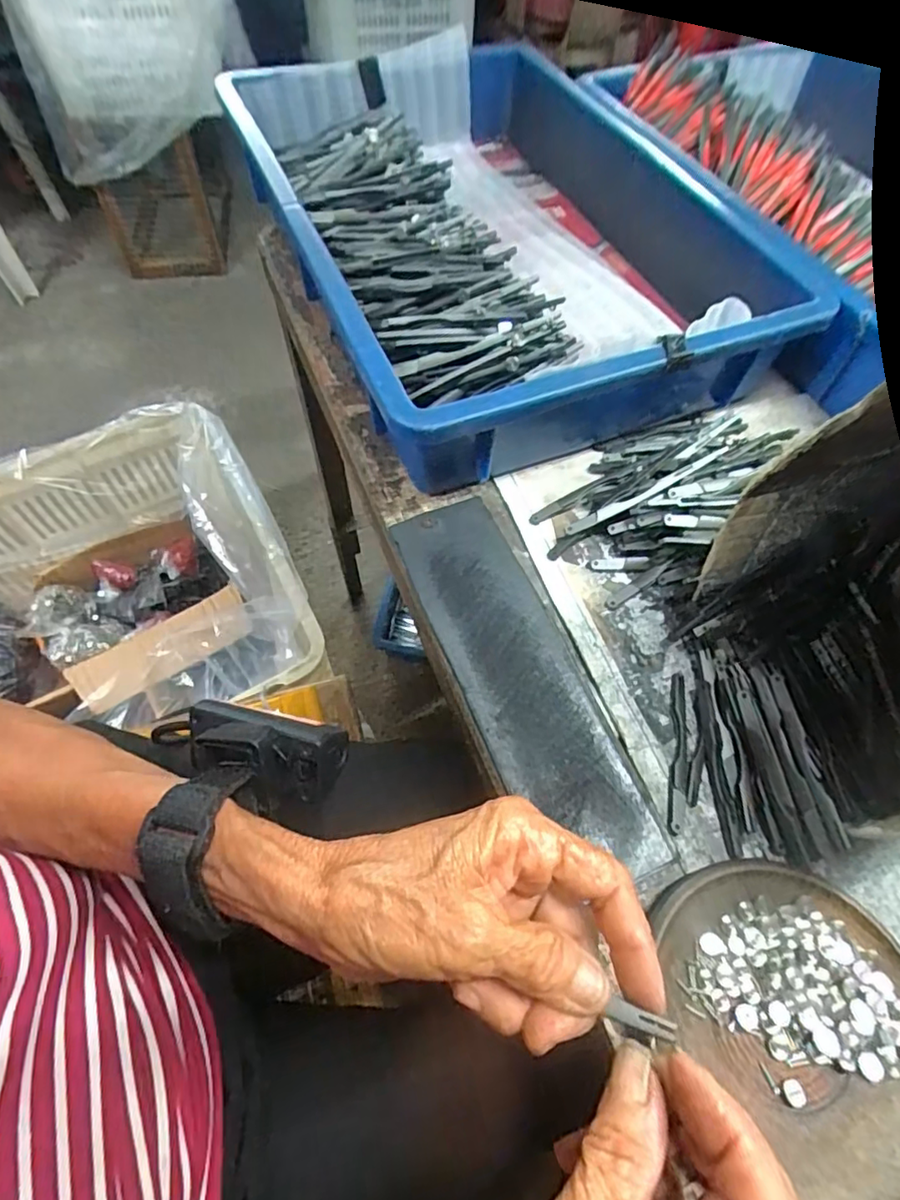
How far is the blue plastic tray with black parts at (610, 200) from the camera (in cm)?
42.1
